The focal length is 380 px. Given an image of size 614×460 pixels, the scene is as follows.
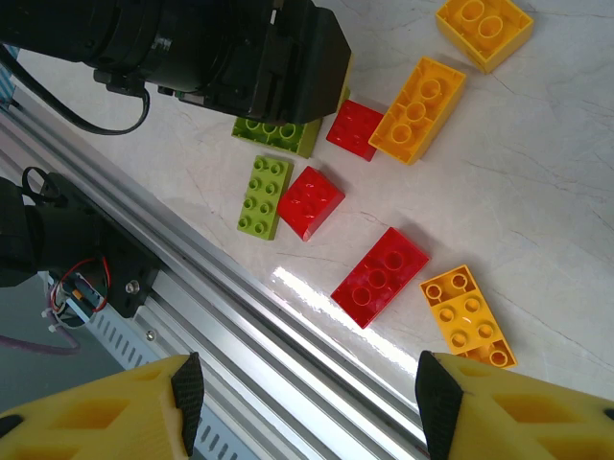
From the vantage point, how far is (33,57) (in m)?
0.466

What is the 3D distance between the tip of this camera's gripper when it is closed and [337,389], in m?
0.205

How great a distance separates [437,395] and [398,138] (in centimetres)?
19.6

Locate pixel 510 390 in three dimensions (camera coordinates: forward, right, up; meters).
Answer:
(0.069, 0.039, -0.030)

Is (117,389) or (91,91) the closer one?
(117,389)

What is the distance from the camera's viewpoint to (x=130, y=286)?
1.178 ft

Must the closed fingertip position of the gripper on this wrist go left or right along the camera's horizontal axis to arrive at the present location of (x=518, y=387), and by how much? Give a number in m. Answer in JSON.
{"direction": "right", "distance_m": 0.039}

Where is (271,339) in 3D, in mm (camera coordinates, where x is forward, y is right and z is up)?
(305, -25, -88)

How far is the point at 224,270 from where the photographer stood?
0.329m

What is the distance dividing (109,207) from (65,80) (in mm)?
172

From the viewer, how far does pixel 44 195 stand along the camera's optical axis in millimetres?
418

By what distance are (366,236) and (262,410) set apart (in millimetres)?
166

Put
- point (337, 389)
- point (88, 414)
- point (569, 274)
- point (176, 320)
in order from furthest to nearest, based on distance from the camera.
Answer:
1. point (176, 320)
2. point (337, 389)
3. point (569, 274)
4. point (88, 414)

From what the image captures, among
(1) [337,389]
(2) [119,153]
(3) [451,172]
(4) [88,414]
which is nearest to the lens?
(4) [88,414]

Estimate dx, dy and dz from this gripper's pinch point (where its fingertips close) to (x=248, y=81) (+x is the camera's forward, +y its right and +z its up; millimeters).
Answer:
(85, -27, 106)

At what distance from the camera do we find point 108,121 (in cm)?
39.8

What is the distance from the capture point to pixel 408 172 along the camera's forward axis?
26.1 cm

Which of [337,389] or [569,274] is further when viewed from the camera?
[337,389]

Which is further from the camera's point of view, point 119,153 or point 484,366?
point 119,153

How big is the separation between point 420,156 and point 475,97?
0.166 feet

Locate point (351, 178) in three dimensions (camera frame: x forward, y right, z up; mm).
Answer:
(279, 36, 39)

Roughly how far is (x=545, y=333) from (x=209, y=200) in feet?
0.882

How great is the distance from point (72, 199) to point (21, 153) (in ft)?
0.456

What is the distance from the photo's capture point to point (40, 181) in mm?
442

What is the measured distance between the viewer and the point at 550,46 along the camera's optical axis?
8.91 inches

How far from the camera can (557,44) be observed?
22.5 cm

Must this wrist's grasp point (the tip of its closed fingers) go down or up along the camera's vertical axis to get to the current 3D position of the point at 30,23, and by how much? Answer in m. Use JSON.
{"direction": "up", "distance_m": 0.105}
